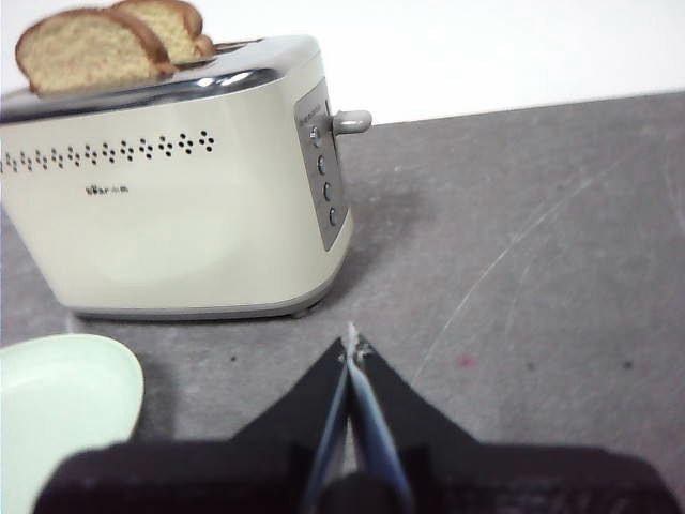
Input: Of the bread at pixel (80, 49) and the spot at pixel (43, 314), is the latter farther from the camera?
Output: Yes.
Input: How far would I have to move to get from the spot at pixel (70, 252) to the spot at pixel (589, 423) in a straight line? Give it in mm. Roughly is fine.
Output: About 359 millimeters.
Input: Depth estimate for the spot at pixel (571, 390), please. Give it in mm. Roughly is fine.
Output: About 271 millimeters.
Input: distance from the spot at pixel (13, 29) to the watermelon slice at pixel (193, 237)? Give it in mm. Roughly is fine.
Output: Not in the image.
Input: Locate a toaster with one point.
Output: (170, 193)
